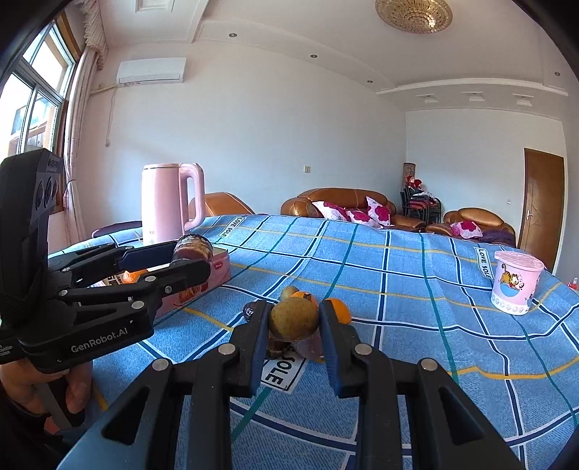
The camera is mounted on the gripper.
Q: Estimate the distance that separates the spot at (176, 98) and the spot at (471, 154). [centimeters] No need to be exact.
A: That's roughly 463 centimeters.
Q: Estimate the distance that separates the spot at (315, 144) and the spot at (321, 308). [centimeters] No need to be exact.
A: That's roughly 316 centimeters.
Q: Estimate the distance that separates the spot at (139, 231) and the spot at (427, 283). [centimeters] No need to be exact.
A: That's roughly 74 centimeters.
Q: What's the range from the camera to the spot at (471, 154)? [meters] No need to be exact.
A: 2.77 meters from the camera.
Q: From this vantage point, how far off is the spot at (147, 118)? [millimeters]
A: Roughly 1696 millimeters.
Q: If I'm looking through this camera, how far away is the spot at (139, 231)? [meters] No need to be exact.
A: Close to 0.56 meters.
